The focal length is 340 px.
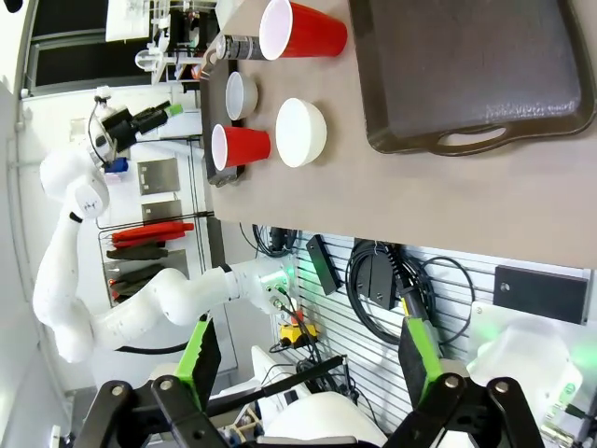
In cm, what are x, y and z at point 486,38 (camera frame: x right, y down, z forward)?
(18.5, -19.5, 26.9)

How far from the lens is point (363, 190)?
486mm

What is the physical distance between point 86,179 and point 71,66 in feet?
14.939

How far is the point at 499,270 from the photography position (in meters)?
0.437

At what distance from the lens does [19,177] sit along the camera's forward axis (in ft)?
10.632

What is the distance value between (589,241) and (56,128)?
16.096ft

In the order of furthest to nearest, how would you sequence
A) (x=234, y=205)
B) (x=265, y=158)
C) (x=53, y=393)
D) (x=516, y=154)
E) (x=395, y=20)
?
(x=53, y=393)
(x=234, y=205)
(x=265, y=158)
(x=395, y=20)
(x=516, y=154)

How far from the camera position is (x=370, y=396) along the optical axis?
2.579 ft

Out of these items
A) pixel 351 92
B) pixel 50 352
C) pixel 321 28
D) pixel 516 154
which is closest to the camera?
pixel 516 154

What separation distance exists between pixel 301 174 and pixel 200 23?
272.9 cm

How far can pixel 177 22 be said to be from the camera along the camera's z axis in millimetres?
2374

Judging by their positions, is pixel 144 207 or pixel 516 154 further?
pixel 144 207

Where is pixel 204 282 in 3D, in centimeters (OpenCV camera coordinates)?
(-28.8, 14.9, 95.4)

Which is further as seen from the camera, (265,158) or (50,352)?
(50,352)

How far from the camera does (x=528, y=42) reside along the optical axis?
0.232 m

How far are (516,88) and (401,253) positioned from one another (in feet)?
1.332

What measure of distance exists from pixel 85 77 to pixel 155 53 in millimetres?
1831

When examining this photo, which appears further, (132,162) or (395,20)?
(132,162)

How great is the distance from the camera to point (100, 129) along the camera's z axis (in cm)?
55.2

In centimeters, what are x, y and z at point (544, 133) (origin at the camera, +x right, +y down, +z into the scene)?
(20.8, -8.5, 23.2)

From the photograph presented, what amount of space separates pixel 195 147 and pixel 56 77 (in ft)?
7.726

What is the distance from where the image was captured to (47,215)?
3.479 metres

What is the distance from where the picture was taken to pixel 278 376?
1040 mm
